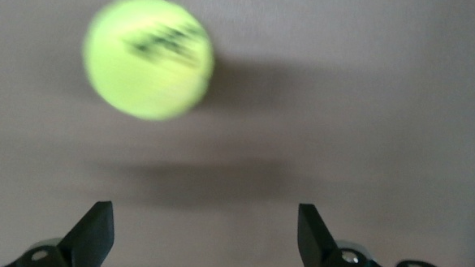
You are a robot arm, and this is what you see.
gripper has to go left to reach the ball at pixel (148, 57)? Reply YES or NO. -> YES
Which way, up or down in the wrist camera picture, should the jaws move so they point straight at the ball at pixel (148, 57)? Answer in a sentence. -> In this camera frame, the fingers aim at the ball at pixel (148, 57) once they move up.
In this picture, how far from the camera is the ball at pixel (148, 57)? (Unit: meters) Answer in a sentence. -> The ball at pixel (148, 57) is at a depth of 0.168 meters.
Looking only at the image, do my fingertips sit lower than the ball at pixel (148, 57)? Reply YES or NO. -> YES.
